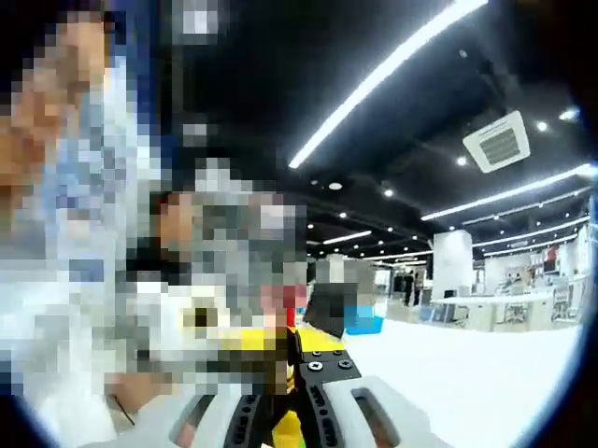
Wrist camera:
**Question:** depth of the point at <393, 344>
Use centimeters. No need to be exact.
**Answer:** Approximately 67 centimeters.

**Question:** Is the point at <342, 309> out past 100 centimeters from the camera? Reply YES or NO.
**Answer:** NO.

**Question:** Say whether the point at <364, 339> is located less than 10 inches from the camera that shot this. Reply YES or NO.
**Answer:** NO.

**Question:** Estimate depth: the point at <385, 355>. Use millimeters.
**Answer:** Approximately 568 millimeters.

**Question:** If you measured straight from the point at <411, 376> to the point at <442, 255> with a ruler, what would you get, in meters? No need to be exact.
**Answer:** Approximately 7.00 meters.

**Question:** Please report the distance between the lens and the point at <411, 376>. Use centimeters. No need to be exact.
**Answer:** Approximately 37 centimeters.

